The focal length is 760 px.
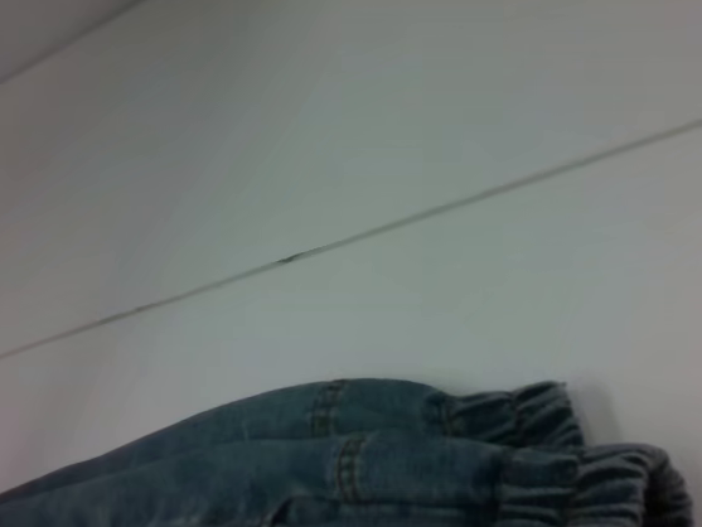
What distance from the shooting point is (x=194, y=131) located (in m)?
0.612

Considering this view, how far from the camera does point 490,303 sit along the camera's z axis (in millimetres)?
320

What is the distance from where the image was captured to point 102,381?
43.8cm

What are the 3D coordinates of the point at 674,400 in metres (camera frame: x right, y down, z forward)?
(0.105, 0.044, 0.250)

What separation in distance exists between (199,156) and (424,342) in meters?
0.310

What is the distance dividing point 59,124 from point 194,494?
61.8cm

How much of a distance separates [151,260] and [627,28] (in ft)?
1.040

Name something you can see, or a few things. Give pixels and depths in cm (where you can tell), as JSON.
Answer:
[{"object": "shorts", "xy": [354, 493], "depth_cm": 25.3}, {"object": "doubled elastic band", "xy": [569, 468]}]

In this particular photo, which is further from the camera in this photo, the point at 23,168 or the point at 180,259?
the point at 23,168

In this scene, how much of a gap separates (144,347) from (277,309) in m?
0.094

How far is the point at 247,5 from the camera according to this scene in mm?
752

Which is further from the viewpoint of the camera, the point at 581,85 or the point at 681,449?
the point at 581,85

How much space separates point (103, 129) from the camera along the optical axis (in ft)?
2.395

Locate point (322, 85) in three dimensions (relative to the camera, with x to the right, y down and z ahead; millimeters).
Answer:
(-21, -127, 545)

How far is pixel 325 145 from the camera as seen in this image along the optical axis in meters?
0.485

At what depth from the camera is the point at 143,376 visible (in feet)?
1.377

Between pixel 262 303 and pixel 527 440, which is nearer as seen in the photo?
pixel 527 440

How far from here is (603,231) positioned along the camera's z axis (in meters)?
0.314
